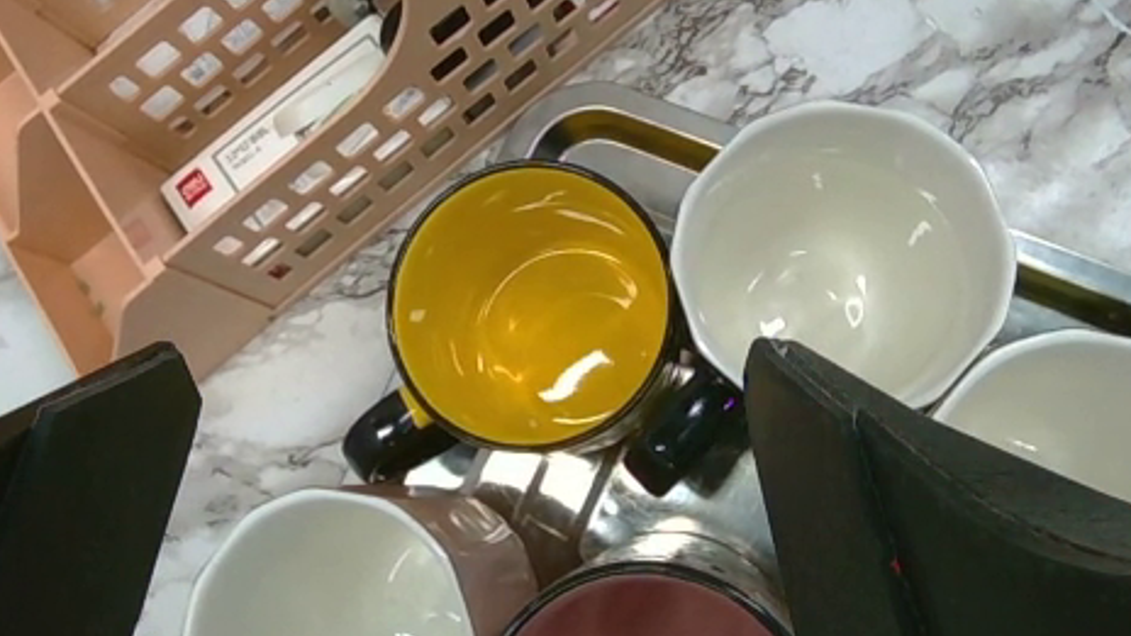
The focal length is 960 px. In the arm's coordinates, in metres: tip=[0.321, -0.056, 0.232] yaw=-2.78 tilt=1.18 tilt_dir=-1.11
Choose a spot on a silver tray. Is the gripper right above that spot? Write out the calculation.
Silver tray: at (571, 505)
Going straight down, the gripper lands at: (590, 437)
Error right in the picture ≈ -0.020 m
Error up in the picture ≈ -0.017 m
Picture right, in the arm's axes = (cos(yaw), sin(yaw)) = (cos(-2.78), sin(-2.78)) = (-0.935, -0.354)
Picture up, in the arm's axes = (-sin(yaw), cos(yaw)) = (0.354, -0.935)
Move = error right × picture right + error up × picture up = -0.020 × (-0.935, -0.354) + (-0.017) × (0.354, -0.935) = (0.013, 0.023) m
New position = tip + move = (0.321, -0.056) + (0.013, 0.023) = (0.334, -0.033) m
Distance to move = √(0.013² + 0.023²) = 0.026 m
Lined up (within 0.02 m)? 0.026 ≥ 0.02, so no
